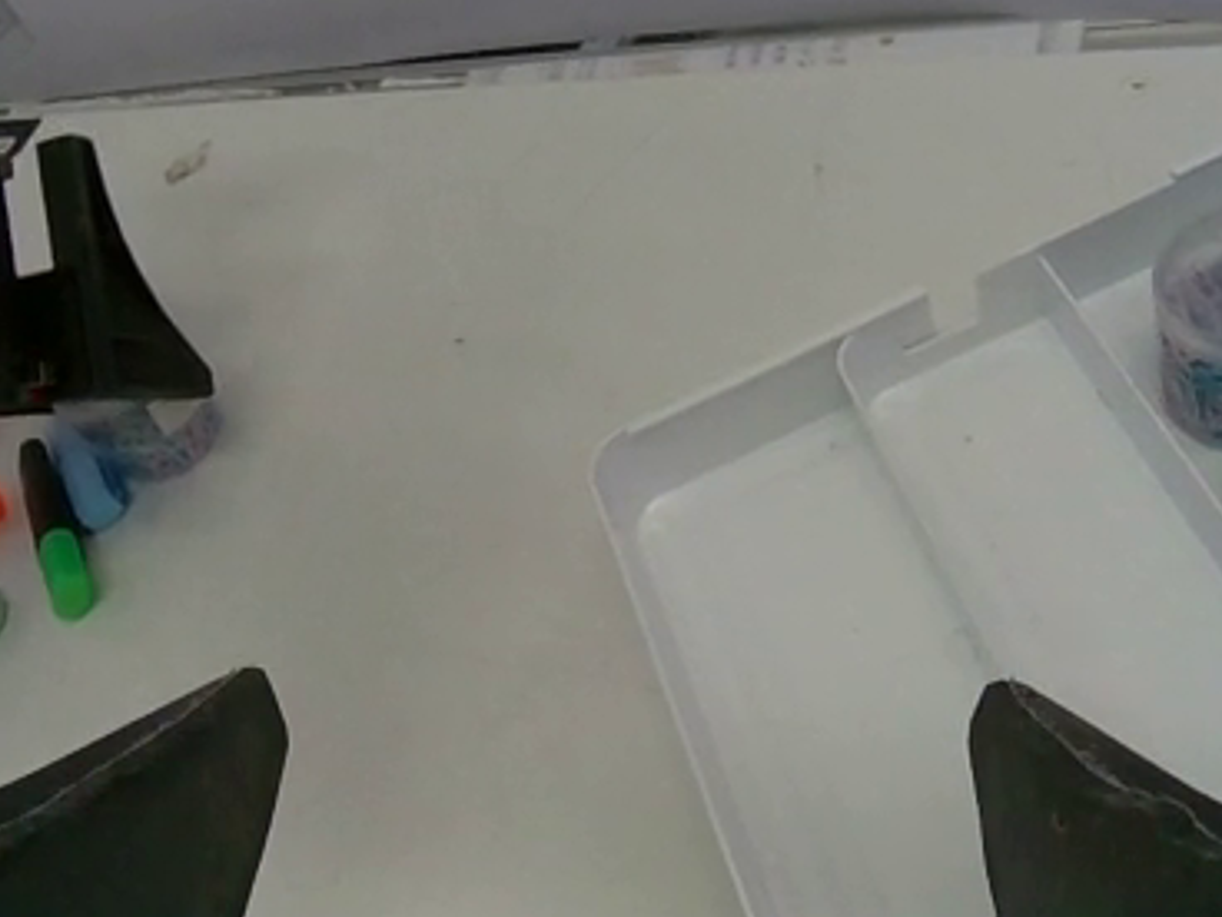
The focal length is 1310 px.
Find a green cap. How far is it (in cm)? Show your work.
Pixel: (68, 583)
Edge pixels: (54, 530), (79, 619)
Size in pixels = sqrt((79 - 54)^2 + (619 - 530)^2) = 92 px
Real size: about 4.2 cm
Distance = focal length * real size / size in pixels = 1310 * 4.2 / 92 = 59.8 cm
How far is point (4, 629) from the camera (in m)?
0.580
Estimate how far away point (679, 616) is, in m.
0.465
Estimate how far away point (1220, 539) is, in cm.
39.5
